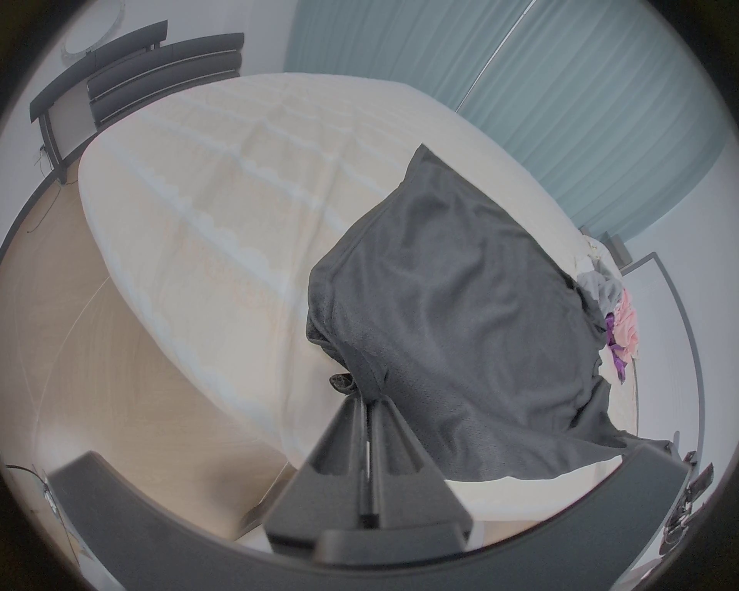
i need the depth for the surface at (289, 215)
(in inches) 5.8 inches
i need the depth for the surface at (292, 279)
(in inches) 5.1 inches
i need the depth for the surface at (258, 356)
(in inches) 4.2 inches
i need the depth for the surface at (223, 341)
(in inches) 4.1 inches
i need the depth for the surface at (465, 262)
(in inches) 7.8 inches
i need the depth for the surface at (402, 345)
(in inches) 5.2 inches
